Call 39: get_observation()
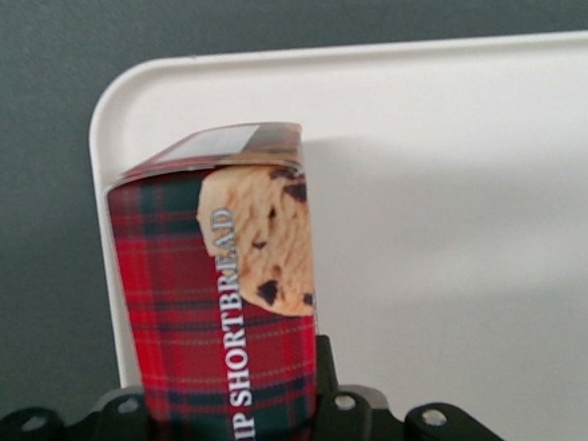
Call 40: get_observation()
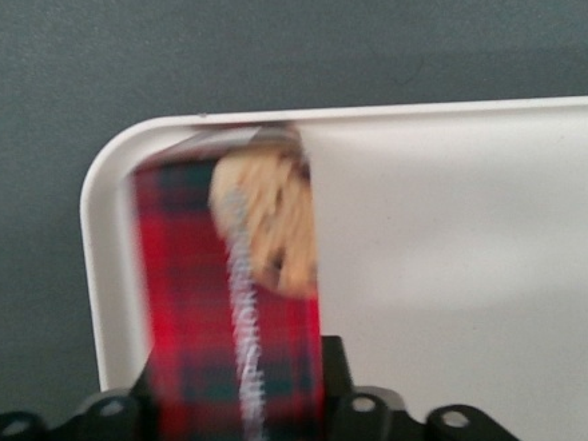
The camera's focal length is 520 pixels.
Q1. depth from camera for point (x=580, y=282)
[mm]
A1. 215 mm

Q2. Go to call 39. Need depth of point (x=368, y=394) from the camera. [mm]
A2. 133 mm

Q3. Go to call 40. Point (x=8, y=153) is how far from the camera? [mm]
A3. 192 mm

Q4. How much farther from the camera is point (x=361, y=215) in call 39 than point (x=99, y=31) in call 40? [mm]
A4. 52 mm

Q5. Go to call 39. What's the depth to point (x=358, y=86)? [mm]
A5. 226 mm

